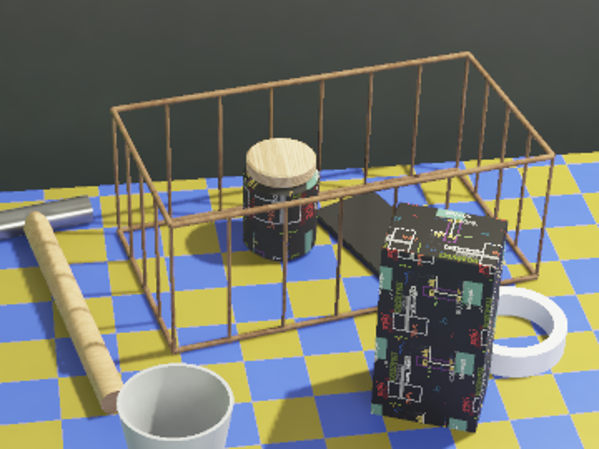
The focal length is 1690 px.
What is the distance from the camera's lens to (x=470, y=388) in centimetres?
138.8

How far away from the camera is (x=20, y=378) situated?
1461mm

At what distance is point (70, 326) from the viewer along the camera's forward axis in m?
1.488

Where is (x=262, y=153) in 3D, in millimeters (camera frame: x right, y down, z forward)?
(-35, -65, 1573)

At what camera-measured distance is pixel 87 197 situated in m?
1.637

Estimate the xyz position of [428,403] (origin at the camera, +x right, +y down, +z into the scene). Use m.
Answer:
(0.108, 0.150, 1.409)

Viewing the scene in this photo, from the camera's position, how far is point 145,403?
1.346 m

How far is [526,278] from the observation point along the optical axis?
1.584 meters

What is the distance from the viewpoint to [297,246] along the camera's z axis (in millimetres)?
1593

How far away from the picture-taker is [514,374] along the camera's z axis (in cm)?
147.4

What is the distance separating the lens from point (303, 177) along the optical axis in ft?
5.099
